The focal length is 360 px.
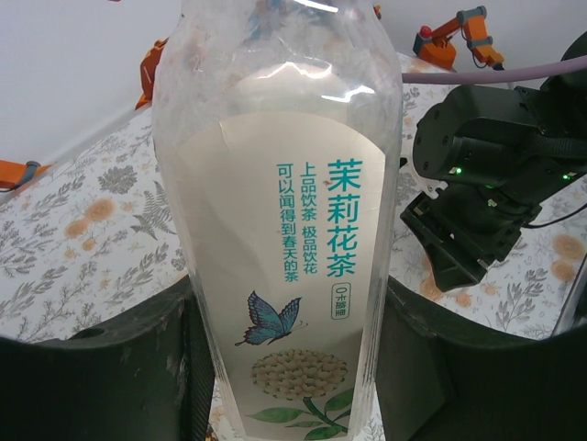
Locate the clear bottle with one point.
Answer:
[283,231]

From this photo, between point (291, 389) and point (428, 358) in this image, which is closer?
point (428, 358)

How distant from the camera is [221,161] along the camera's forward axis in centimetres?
6.9

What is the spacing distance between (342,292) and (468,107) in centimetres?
20.6

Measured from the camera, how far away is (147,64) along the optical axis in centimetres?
65.7

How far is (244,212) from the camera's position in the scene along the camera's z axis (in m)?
0.075

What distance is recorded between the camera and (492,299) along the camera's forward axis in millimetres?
442

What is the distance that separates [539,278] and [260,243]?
0.502m

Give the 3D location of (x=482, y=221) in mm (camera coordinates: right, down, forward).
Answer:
(178, 1, 329)

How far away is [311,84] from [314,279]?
4.3cm

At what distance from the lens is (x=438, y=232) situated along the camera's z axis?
357mm

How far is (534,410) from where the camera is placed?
0.145ft

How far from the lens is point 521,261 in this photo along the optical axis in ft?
1.539

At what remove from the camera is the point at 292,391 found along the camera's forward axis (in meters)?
0.109

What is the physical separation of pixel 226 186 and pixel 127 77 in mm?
681

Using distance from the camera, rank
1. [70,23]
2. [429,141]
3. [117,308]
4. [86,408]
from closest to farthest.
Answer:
[86,408] → [429,141] → [117,308] → [70,23]

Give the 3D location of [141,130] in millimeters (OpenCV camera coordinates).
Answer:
(-260, -159, 626)

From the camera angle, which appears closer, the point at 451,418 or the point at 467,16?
the point at 451,418
